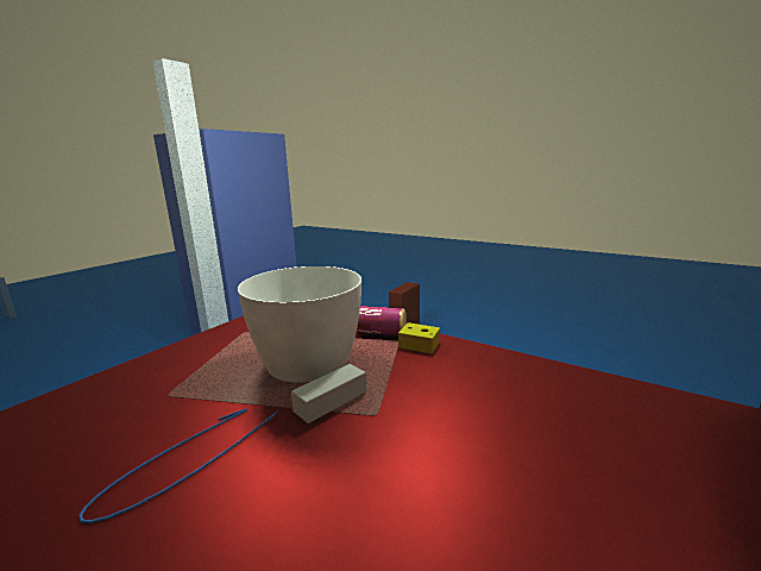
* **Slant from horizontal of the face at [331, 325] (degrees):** 82
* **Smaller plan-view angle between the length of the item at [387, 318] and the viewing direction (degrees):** 77
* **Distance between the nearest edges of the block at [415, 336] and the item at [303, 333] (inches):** 4.1
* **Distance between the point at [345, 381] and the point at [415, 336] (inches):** 9.3
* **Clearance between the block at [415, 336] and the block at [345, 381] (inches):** 6.9
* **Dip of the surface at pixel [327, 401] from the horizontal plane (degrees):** 90
